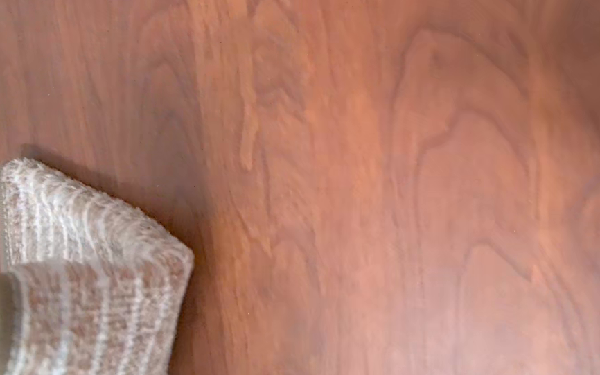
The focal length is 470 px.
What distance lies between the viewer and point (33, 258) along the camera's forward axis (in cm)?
30.8

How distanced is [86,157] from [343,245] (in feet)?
0.55

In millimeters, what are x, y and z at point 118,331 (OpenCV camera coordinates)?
(-73, 54, 201)

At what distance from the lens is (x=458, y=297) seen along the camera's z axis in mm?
172

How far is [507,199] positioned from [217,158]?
0.431 feet

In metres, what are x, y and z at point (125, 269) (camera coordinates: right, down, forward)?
(-0.072, 0.031, 0.204)

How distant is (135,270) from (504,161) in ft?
0.51

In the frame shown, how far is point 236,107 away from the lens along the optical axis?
215 mm

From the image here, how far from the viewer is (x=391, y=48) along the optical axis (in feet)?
0.56

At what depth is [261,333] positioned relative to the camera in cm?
22.8

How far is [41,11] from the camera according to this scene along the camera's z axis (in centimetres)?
28.2

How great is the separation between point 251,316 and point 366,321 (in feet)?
0.20

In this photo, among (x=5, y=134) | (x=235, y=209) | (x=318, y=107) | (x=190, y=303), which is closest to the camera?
(x=318, y=107)

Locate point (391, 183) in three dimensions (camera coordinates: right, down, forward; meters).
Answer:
(0.036, -0.002, 0.179)

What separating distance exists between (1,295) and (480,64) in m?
0.18

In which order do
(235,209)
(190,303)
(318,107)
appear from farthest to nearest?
(190,303), (235,209), (318,107)

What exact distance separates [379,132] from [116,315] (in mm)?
127

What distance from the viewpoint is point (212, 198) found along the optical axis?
23.2 cm

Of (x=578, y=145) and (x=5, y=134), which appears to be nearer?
(x=578, y=145)

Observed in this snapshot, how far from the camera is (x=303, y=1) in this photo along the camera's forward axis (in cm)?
18.7

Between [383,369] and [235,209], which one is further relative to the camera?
[235,209]

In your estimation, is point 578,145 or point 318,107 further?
point 318,107

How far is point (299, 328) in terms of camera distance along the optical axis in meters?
0.21
